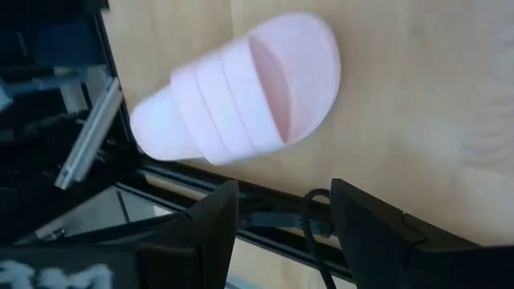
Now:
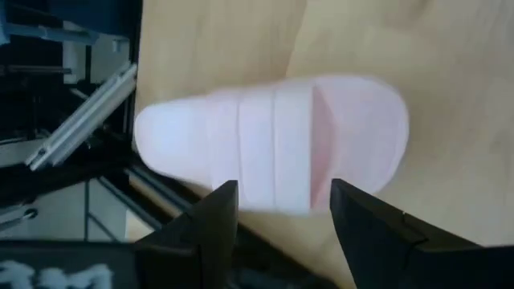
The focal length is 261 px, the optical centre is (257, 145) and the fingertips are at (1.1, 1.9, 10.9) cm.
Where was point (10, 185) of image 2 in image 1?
[49, 205]
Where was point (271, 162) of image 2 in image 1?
[238, 114]
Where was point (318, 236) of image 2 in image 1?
[309, 171]
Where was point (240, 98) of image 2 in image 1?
[195, 69]
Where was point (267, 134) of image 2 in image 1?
[226, 91]
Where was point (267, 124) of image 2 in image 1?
[223, 83]
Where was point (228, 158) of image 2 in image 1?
[204, 123]
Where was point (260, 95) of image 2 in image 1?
[211, 61]
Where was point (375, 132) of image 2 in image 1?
[311, 58]
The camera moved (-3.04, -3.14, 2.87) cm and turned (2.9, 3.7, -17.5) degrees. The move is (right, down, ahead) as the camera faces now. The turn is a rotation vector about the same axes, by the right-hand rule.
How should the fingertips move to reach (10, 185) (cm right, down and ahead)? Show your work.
Same point in image 1: (49, 205)
Lens distortion: small
Without the rotation = (49, 205) rotated by (-2.9, -3.7, 17.5) degrees = (7, 150)
Shift in y = 150 - 185 = -35 px
Pixels from centre = 150 - 145 = 5 px
Depth = (focal length · move down - pixels from centre · move ahead) / shift = (261 · (-3.14) - 5 · 2.87) / (-35) = (-819.54 - 14.35) / (-35) = -833.89 / (-35) = 23.8 cm
Right of the camera ≈ -22.8 cm
Down from the camera ≈ 3.7 cm
Offset = (right, down, depth) - fingertips = (-22.8, 3.7, 23.8) - (1.1, 1.9, 10.9) = (-23.9, 1.8, 12.9) cm
Is that point where the fingertips would close? no
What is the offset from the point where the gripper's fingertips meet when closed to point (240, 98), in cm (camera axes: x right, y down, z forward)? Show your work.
Same point in image 1: (195, 69)
Lens distortion: small
Without the rotation = (195, 69) rotated by (-2.9, -3.7, 17.5) degrees = (202, 64)
Shift in x = 202 - 240 = -38 px
Pixels from centre = 202 - 257 = -55 px
Depth = (focal length · move right - pixels from centre · move ahead) / shift = (261 · (-3.04) - (-55) · 2.87) / (-38) = (-793.44 - (-157.85)) / (-38) = -635.59 / (-38) = 16.7 cm
Right of the camera = (x - centre x) · depth / focal length = (240 - 257) · 16.7 / 261 = -1.1 cm
Down from the camera = (y - centre y) · depth / focal length = (98 - 145) · 16.7 / 261 = -3.0 cm
Offset = (right, down, depth) - fingertips = (-1.1, -3.0, 16.7) - (1.1, 1.9, 10.9) = (-2.2, -4.9, 5.8) cm
Is that point where the fingertips would close? no
